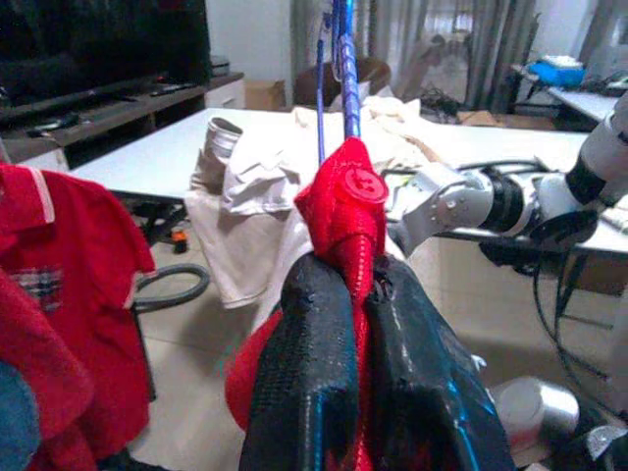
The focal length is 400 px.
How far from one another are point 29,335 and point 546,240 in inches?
24.39

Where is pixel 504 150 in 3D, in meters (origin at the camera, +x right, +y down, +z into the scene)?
(0.475, -0.215, 0.979)

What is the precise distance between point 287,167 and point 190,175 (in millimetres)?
254

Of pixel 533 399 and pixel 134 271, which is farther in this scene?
pixel 134 271

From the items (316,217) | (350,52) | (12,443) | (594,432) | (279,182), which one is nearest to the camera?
(316,217)

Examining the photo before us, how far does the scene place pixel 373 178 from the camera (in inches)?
3.36

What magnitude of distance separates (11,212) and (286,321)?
64.9 cm

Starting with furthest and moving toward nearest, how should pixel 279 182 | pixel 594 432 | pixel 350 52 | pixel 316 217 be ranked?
pixel 279 182, pixel 594 432, pixel 350 52, pixel 316 217

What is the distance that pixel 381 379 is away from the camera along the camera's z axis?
61 millimetres

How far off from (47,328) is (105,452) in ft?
1.58

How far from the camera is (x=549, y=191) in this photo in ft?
1.20

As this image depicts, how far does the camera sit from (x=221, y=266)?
29.43 inches

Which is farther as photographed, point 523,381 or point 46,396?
point 46,396

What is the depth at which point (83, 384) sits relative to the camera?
0.58m

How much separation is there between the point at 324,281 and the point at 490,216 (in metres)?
0.35

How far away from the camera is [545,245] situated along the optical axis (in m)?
0.39

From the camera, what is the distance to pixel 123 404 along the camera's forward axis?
829mm

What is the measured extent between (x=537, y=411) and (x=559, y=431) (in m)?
0.02

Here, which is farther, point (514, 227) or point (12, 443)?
point (12, 443)

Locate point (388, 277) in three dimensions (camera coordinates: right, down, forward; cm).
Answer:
(1.4, 0.8, 7.4)

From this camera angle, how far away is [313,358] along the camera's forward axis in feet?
0.19

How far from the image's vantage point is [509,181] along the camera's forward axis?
37.7 centimetres

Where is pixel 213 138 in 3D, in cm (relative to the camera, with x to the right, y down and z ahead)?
(-17.1, -16.4, 65.9)
